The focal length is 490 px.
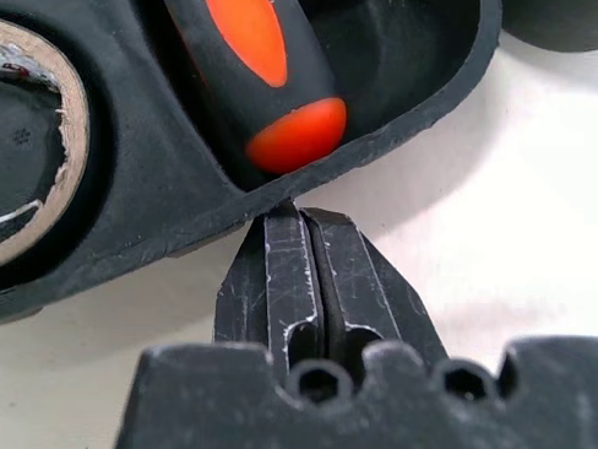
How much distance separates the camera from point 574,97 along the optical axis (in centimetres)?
13.5

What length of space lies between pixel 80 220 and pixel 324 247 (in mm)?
51

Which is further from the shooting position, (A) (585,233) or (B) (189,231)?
(A) (585,233)

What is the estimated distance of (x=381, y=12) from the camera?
0.13 metres

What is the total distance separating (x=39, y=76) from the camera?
103 millimetres

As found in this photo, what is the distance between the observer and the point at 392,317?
66 mm

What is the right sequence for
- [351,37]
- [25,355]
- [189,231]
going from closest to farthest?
[189,231], [25,355], [351,37]

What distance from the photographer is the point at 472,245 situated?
0.13 m

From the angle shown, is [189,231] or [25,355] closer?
[189,231]

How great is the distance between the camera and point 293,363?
0.209 ft

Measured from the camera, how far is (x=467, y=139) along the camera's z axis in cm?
13.0

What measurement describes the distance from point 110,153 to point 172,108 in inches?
0.62

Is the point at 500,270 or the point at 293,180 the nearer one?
the point at 293,180

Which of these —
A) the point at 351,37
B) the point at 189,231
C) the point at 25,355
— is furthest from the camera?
the point at 351,37

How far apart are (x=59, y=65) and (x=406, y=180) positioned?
0.09 meters

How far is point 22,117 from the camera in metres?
0.10

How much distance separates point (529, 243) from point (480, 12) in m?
0.06

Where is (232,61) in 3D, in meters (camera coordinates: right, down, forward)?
(-0.013, -0.032, 0.095)

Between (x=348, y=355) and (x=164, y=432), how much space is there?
1.07 inches

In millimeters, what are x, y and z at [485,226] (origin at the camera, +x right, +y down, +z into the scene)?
(47, 0, 127)

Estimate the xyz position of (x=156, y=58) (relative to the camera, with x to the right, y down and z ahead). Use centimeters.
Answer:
(-3.0, -3.6, 10.2)

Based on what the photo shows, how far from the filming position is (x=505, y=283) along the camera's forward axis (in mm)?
124
